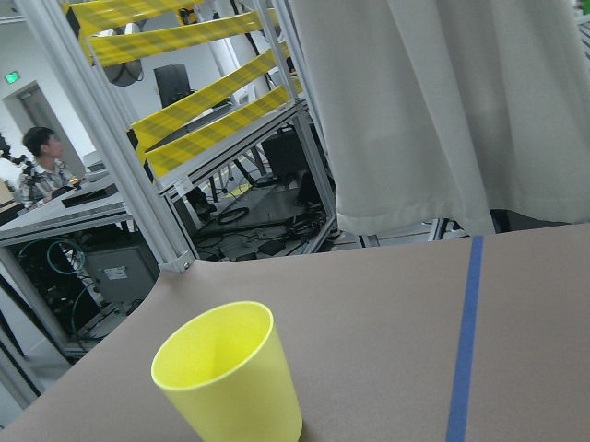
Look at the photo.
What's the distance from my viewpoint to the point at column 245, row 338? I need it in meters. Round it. 0.29 meters from the camera.
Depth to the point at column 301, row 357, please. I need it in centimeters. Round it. Depth: 35 centimeters.
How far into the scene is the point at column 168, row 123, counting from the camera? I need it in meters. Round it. 1.52 meters from the camera.
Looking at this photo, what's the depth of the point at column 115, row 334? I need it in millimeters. It's 505 millimeters away.
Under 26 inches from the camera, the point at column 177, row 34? no
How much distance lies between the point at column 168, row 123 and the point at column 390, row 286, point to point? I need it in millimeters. roughly 1313 millimeters
